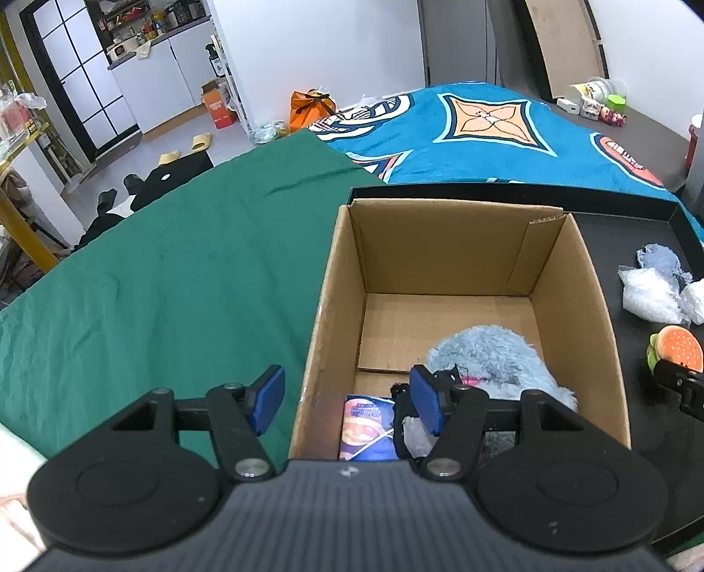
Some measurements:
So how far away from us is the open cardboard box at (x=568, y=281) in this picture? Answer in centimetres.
16.5 centimetres
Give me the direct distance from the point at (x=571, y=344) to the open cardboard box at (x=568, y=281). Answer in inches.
1.5 inches
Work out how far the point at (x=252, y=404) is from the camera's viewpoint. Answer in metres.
0.096 metres
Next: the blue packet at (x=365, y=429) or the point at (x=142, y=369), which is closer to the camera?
the blue packet at (x=365, y=429)
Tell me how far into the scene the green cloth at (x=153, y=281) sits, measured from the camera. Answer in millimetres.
352 millimetres
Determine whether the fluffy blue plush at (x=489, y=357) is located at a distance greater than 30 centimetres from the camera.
no
